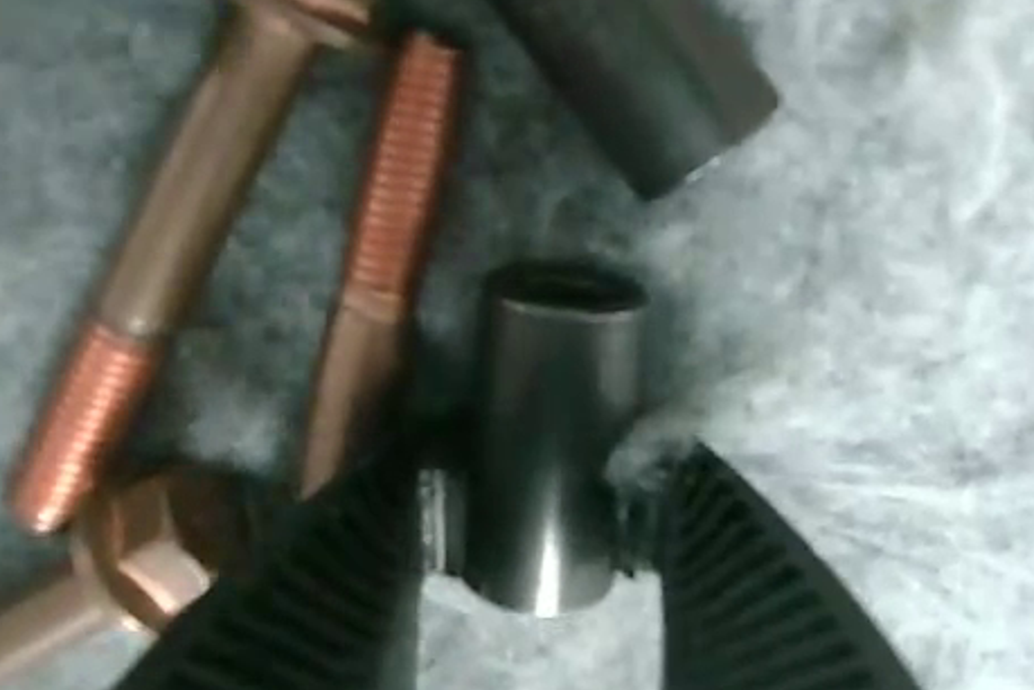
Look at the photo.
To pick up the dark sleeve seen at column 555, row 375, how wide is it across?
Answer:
Best guess: 17 millimetres.
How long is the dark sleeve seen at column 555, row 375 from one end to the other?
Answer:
Estimated 38 millimetres.
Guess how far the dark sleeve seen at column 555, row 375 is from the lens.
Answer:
Around 103 millimetres.
